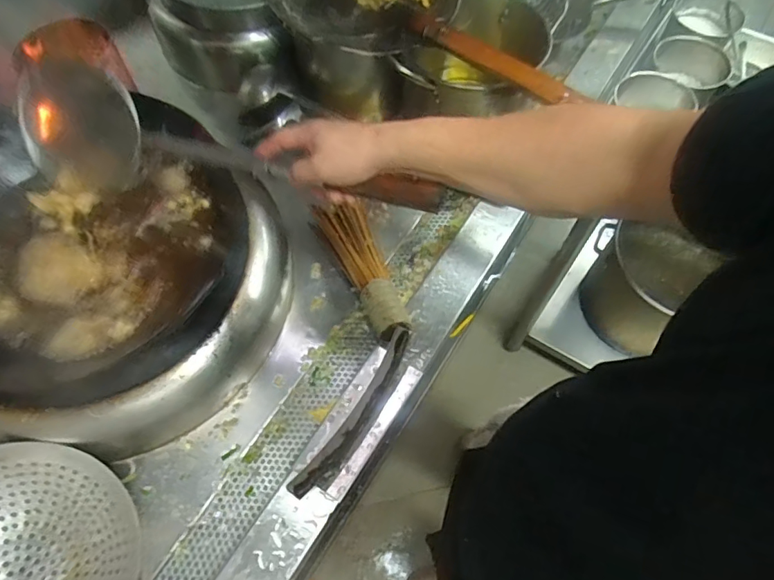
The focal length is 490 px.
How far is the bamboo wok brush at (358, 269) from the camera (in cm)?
77.0
